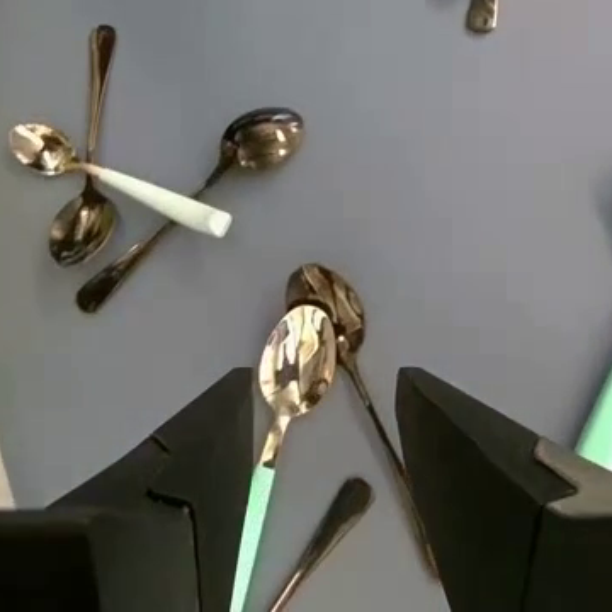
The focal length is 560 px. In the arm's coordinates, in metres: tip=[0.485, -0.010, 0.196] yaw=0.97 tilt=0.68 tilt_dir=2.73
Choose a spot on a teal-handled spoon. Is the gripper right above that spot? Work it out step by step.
Teal-handled spoon: at (293, 369)
Spot straight below the gripper: (365, 450)
Offset right in the image ≈ -0.035 m
Offset up in the image ≈ 0.041 m
Image right, in the arm's axes = (cos(yaw), sin(yaw)) = (cos(0.97), sin(0.97)) = (0.565, 0.825)
Image up, in the arm's axes = (-sin(yaw), cos(yaw)) = (-0.825, 0.565)
Move = offset right × image right + offset up × image up = -0.035 × (0.565, 0.825) + 0.041 × (-0.825, 0.565) = (-0.054, -0.006) m
New position = tip + move = (0.485, -0.010) + (-0.054, -0.006) = (0.431, -0.016) m
Length of the move = √((-0.054)² + (-0.006)²) = 0.054 m
Lined up (within 0.02 m)? 0.054 ≥ 0.02, so no
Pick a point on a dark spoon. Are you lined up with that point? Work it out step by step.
Dark spoon: at (325, 291)
Spot straight below the gripper: (365, 450)
Offset right in the image ≈ -0.017 m
Offset up in the image ≈ 0.081 m
Image right, in the arm's axes = (cos(yaw), sin(yaw)) = (cos(0.97), sin(0.97)) = (0.565, 0.825)
Image up, in the arm's axes = (-sin(yaw), cos(yaw)) = (-0.825, 0.565)
Move = offset right × image right + offset up × image up = -0.017 × (0.565, 0.825) + 0.081 × (-0.825, 0.565) = (-0.076, 0.032) m
New position = tip + move = (0.485, -0.010) + (-0.076, 0.032) = (0.409, 0.022) m
Length of the move = √((-0.076)² + 0.032²) = 0.082 m
Lined up (within 0.02 m)? 0.082 ≥ 0.02, so no
